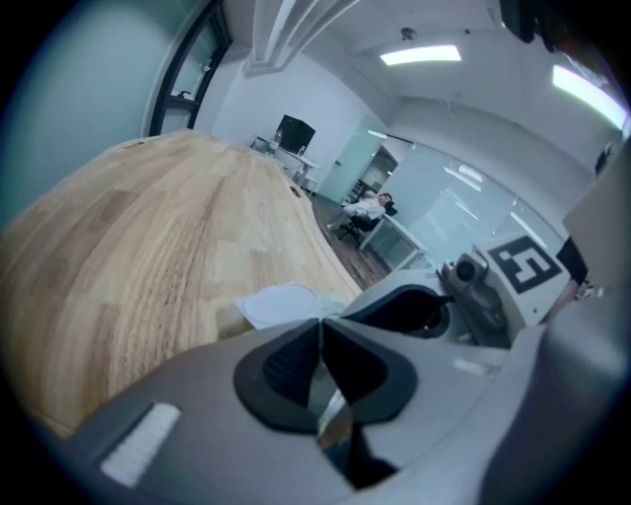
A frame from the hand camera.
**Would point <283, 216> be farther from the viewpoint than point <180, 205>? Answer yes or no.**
Yes

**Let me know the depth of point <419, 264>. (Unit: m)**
1.9 metres

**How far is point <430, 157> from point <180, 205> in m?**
3.8 metres

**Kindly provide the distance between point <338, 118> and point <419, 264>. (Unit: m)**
3.4 metres

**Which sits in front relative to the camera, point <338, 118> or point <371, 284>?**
Point <371, 284>

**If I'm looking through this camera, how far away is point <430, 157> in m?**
2.4 metres

